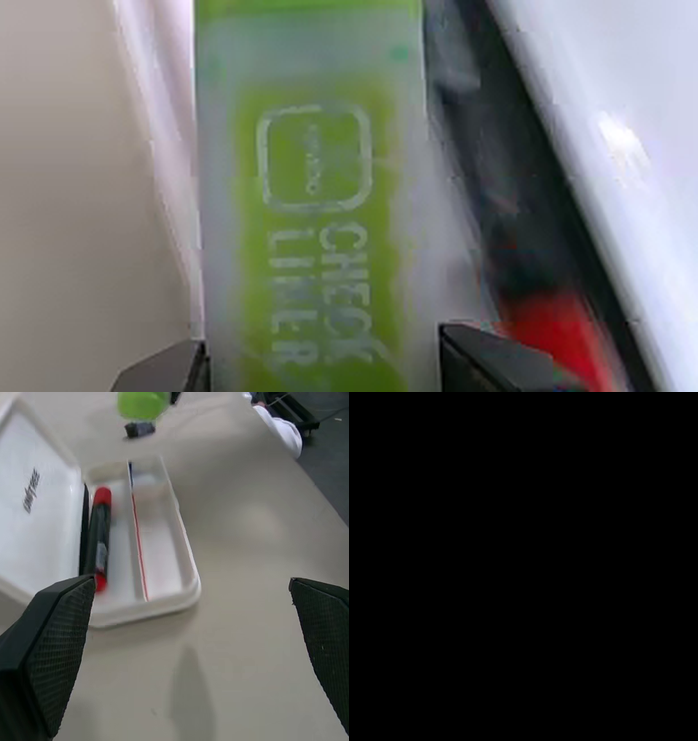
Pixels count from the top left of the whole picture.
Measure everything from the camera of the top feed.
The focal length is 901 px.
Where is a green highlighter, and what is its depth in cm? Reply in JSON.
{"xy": [309, 261], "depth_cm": 8.8}
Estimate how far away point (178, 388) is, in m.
0.080
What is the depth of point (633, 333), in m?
0.197
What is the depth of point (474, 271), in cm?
19.6
